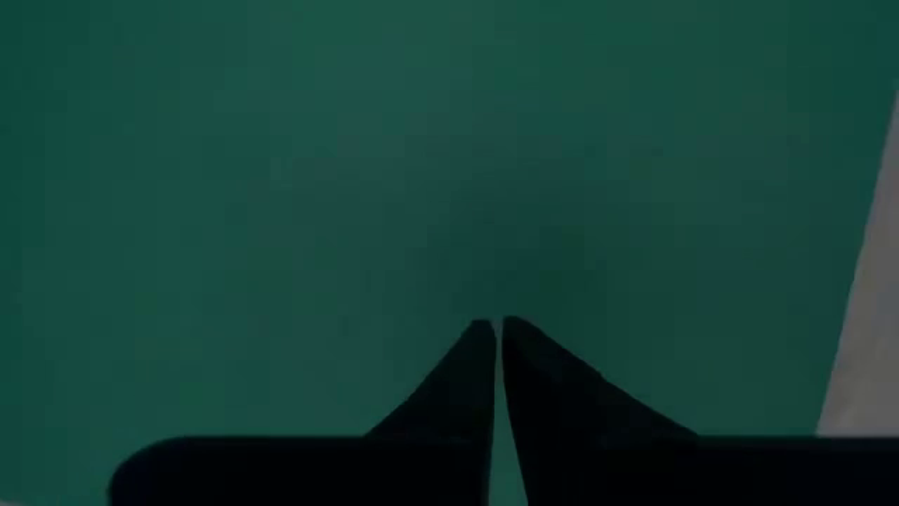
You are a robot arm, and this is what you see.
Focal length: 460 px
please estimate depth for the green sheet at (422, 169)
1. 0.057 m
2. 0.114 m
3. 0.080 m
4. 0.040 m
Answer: 2. 0.114 m
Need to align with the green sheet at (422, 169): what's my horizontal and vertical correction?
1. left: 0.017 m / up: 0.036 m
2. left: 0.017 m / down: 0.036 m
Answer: 1. left: 0.017 m / up: 0.036 m
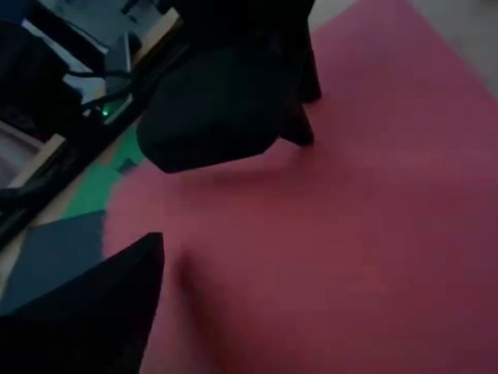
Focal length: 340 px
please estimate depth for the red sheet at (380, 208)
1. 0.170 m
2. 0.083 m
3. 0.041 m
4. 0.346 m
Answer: 1. 0.170 m
